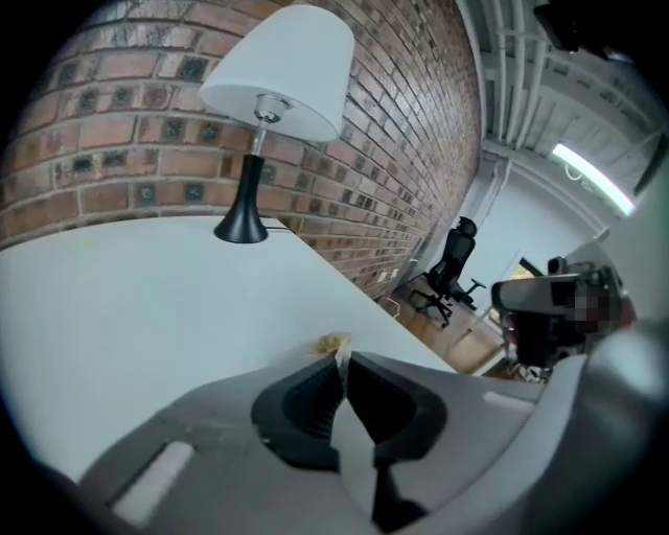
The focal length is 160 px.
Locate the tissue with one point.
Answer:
(331, 340)

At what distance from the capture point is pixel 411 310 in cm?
184.7

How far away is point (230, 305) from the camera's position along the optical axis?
0.435 ft

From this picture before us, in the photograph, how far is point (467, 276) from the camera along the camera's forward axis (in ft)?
8.07

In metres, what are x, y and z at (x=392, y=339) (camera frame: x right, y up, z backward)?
(0.063, -0.079, -0.173)

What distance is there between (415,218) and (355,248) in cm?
64.6

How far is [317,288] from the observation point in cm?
20.5

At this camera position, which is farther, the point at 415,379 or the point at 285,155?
the point at 285,155

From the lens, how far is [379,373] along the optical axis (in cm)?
7.2

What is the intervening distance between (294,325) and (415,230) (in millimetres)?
1334

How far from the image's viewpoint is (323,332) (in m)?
0.15

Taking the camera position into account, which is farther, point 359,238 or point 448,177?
point 448,177

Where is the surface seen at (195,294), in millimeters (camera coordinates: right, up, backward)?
(-141, -21, -124)

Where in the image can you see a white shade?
[279,74]

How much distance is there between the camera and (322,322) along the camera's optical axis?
160 millimetres

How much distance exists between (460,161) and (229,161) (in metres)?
1.84

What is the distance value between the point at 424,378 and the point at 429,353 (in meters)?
0.14

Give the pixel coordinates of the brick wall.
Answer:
(127, 137)

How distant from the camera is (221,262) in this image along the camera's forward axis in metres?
0.18

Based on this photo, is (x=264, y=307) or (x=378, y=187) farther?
(x=378, y=187)
